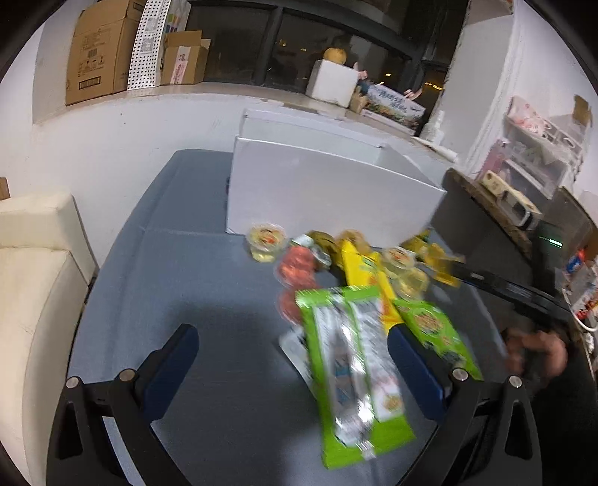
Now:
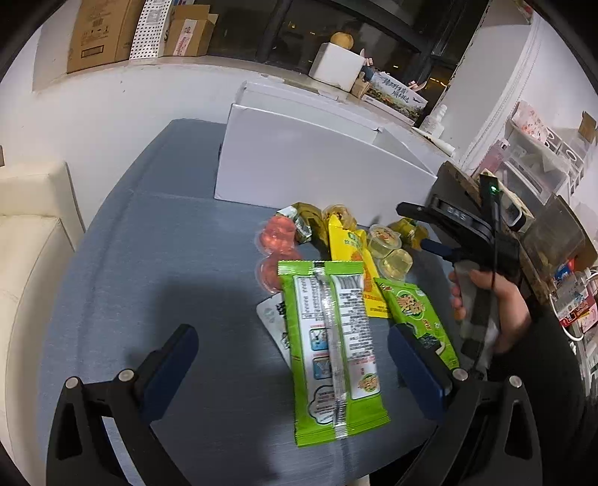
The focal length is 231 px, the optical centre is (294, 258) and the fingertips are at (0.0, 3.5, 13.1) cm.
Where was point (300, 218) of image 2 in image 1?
[317, 246]
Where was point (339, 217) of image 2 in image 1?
[352, 243]
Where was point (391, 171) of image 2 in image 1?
[399, 190]
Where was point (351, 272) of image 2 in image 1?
[368, 297]
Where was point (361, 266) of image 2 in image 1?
[378, 289]
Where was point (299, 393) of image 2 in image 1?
[324, 418]
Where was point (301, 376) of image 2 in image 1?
[325, 402]
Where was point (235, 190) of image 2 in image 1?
[247, 223]
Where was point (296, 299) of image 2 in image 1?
[316, 328]
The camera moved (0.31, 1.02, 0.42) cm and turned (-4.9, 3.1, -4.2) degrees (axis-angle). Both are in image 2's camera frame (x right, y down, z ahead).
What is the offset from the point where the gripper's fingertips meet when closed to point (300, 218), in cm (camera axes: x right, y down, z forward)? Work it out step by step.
In image 1: (317, 246)
Lens distortion: small
With the camera's turn undone = (317, 246) rotated by (4.9, -3.1, 4.2) degrees = (306, 227)
Disparity in y = 227 - 218 = 9 px, too small to triangulate
Depth ≈ 24.3 cm
Right of the camera = (x - centre x) × depth / focal length = (300 - 294) × 24.3 / 231 = 0.6 cm
Down from the camera = (y - centre y) × depth / focal length = (218 - 258) × 24.3 / 231 = -4.2 cm
Offset = (right, down, depth) - fingertips = (0.6, -4.2, 24.3) - (0.0, 3.5, 13.1) = (0.6, -7.7, 11.2) cm
Is that point where the fingertips would close? no
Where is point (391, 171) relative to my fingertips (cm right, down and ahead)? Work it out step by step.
In image 1: (399, 190)
Lens distortion: too large to triangulate
Depth ≈ 25.6 cm
Right of the camera ≈ 12.2 cm
Down from the camera ≈ -11.0 cm
Offset = (right, down, depth) - fingertips = (12.2, -11.0, 25.6) - (0.0, 3.5, 13.1) = (12.2, -14.5, 12.5) cm
Is that point where the fingertips would close? no
